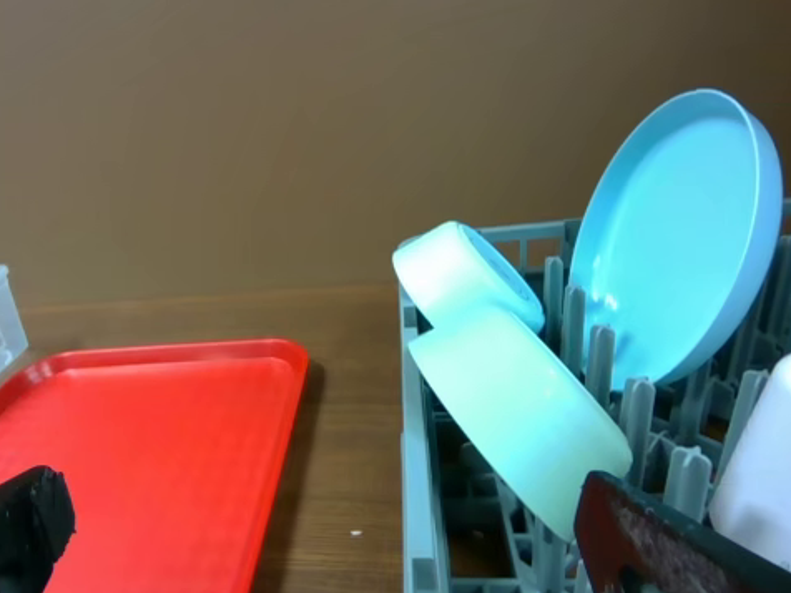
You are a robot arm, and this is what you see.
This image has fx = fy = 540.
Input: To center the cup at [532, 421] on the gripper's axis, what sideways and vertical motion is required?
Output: Right by 0.084 m, then down by 0.061 m
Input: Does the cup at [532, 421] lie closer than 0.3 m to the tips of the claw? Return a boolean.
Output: True
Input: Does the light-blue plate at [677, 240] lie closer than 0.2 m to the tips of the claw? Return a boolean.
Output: False
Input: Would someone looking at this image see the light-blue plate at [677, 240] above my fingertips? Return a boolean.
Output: True
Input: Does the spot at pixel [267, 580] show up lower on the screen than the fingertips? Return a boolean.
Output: True
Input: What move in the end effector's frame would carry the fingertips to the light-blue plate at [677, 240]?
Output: Right by 0.224 m, then down by 0.035 m, then forward by 0.251 m
